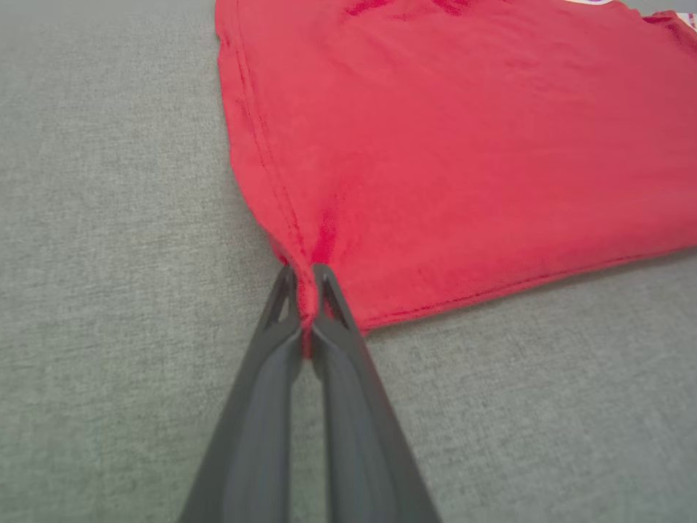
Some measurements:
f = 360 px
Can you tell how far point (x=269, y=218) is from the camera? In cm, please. It's 13.2 cm away.
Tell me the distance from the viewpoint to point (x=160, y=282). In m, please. That's 0.123 m.
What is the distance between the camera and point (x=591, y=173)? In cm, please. Around 18.2 cm.
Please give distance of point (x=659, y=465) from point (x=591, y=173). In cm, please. 12.7 cm
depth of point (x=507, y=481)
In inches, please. Roughly 4.5 in from the viewpoint.
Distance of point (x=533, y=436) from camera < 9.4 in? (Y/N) Y
